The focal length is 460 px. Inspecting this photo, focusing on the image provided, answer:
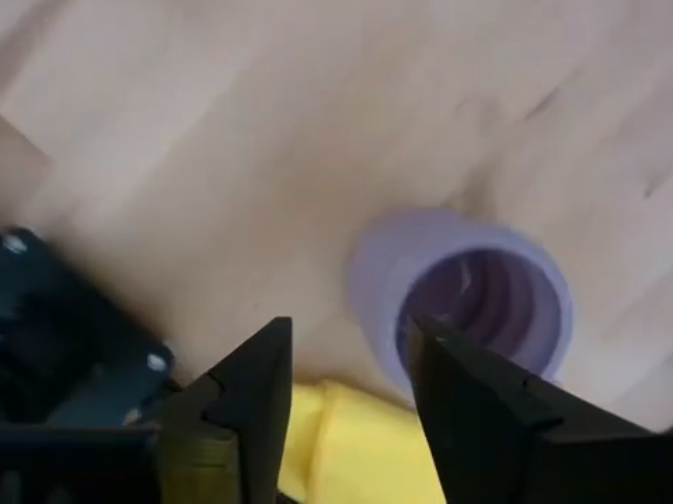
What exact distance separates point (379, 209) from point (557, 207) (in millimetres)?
114

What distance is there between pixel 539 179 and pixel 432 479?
0.680ft

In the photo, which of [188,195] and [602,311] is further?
[602,311]

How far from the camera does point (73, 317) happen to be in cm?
25.5

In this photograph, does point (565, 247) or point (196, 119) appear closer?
point (196, 119)

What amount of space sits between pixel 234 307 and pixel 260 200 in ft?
0.23

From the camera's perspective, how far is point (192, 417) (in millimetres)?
60

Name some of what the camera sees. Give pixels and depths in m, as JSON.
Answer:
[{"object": "light purple mug", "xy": [478, 293], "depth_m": 0.285}]

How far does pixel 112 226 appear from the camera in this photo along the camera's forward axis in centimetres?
27.3

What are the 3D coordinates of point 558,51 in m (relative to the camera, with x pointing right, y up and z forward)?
(0.132, 0.120, 0.282)

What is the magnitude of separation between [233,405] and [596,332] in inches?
12.58

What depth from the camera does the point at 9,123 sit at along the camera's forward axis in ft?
0.84

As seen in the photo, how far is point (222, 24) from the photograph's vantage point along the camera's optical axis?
0.26 metres

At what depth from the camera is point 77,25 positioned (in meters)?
0.25

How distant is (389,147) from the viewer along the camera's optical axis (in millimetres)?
282

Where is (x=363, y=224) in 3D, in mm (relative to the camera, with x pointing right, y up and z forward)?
(16, 17, 289)

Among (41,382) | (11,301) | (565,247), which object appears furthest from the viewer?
(565,247)

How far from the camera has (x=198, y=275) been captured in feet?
0.93
